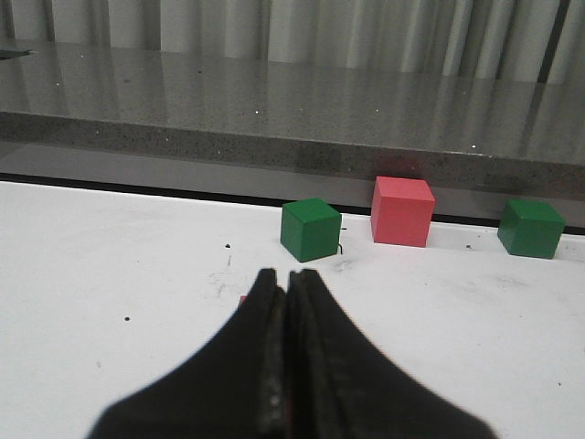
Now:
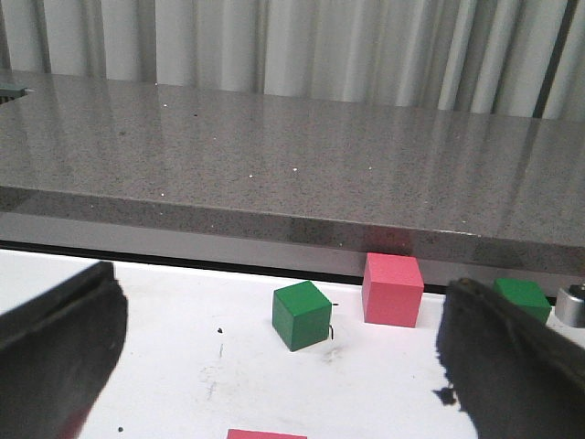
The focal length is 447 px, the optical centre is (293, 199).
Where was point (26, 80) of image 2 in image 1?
[29, 45]
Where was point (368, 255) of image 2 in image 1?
[377, 179]
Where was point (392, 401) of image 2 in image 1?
[405, 302]
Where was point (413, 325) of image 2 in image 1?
[423, 244]
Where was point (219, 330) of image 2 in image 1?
[227, 246]
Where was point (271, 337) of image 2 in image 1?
[280, 251]
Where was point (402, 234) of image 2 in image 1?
[412, 157]
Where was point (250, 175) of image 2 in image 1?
[256, 111]
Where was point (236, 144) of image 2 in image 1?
[241, 92]
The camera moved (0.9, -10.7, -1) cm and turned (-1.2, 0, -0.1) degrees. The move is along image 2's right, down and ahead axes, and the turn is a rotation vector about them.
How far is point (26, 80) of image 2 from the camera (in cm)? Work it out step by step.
In image 1: (29, 45)
Lens distortion: small
Without the rotation = (29, 45) rotated by (1.2, 0, 0.1) degrees = (27, 34)
Shift in y = 34 − 80 = -46 px
Pixels from centre = 34 − 199 = -165 px
Depth = (focal length × move down − pixels from centre × move ahead) / shift = (447 × (-10.7) − (-165) × (-1)) / (-46) = (-4782.9 − 165) / (-46) = -4947.9 / (-46) = 107.6 cm
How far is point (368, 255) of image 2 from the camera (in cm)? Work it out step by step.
In image 1: (377, 179)
Lens distortion: small
Without the rotation = (377, 179) rotated by (1.2, 0, 0.1) degrees = (377, 170)
Shift in y = 170 − 255 = -85 px
Pixels from centre = 170 − 199 = -29 px
Depth = (focal length × move down − pixels from centre × move ahead) / shift = (447 × (-10.7) − (-29) × (-1)) / (-85) = (-4782.9 − 29) / (-85) = -4811.9 / (-85) = 56.6 cm
